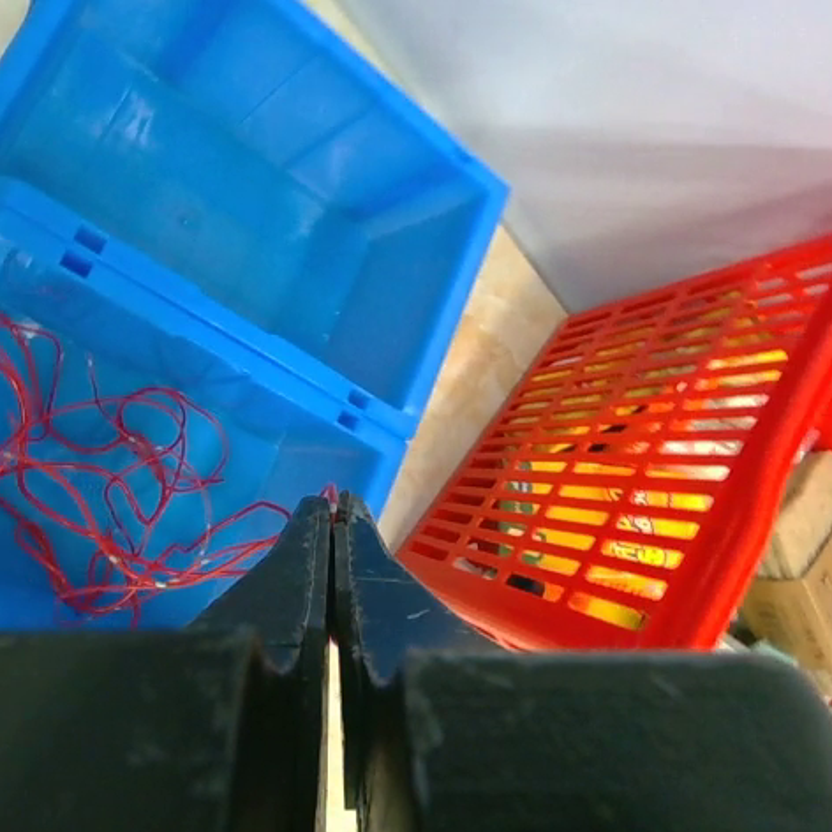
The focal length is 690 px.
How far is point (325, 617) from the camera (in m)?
0.085
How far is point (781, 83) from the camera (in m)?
0.347
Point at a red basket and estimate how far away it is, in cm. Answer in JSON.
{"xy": [609, 515], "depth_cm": 33.7}
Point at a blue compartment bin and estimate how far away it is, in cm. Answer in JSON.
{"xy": [221, 136], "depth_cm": 40.3}
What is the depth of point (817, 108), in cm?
34.7
